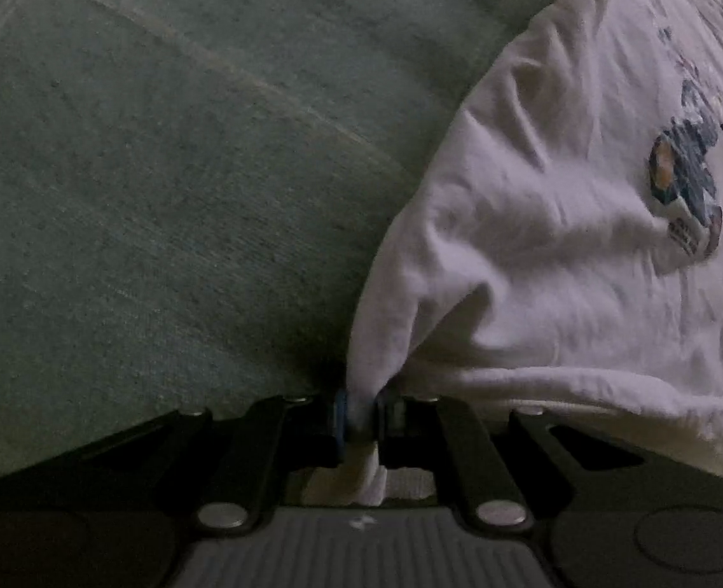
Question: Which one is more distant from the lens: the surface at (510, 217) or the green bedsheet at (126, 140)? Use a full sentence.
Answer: Of the surface at (510, 217) and the green bedsheet at (126, 140), the camera is farther from the surface at (510, 217).

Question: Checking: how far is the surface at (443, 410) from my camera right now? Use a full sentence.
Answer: From the lens, the surface at (443, 410) is about 9.3 cm away.

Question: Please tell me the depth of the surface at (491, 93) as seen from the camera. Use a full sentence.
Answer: The distance between the lens and the surface at (491, 93) is 14.4 cm.

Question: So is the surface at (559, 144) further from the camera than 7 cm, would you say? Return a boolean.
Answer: true

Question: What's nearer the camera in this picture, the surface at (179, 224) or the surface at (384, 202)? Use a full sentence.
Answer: Between the surface at (179, 224) and the surface at (384, 202), the one more in the foreground is the surface at (179, 224).

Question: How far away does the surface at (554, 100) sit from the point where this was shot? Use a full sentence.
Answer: Measured from the camera, the surface at (554, 100) is 15.1 cm away.

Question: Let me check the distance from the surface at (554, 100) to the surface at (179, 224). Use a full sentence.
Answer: distance from the surface at (554, 100) to the surface at (179, 224) is roughly 13.3 cm

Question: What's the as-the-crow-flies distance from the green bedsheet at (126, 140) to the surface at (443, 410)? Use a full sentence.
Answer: The green bedsheet at (126, 140) and the surface at (443, 410) sit about 9.9 cm from each other.

